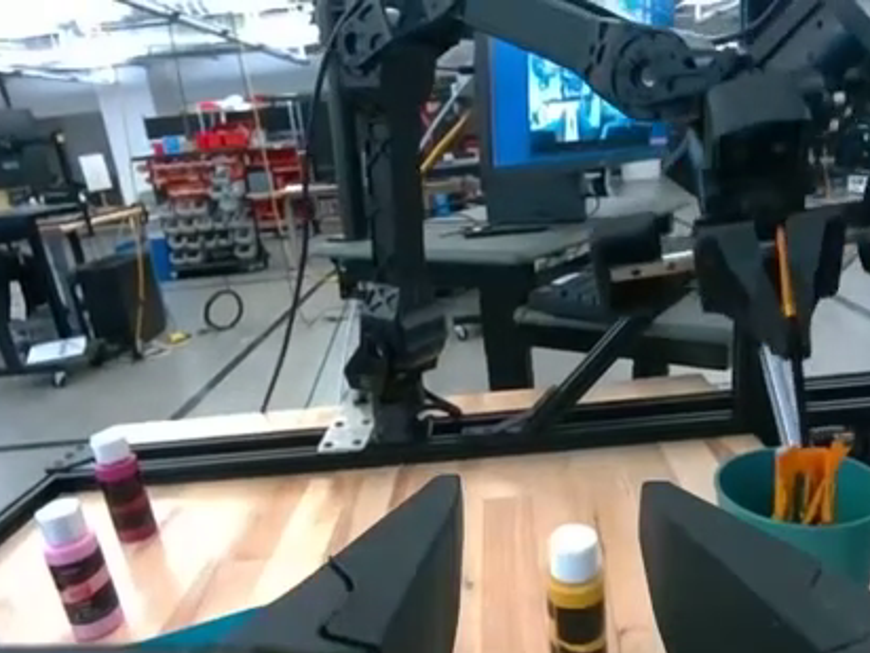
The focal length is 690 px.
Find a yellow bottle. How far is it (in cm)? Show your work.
Position in the image: (573, 616)
Endpoints: (550, 611), (605, 609)
Apparent size = √((605 - 550)² + (611 - 609)²) = 55 px
Real size ≈ 3.0 cm
Depth = focal length × real size / apparent size = 690 × 3.0 / 55 = 37.6 cm
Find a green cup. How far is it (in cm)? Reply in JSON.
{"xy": [805, 508], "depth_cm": 33.8}
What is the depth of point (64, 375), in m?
4.061
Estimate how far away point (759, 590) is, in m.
0.069
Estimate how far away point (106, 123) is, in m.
4.998
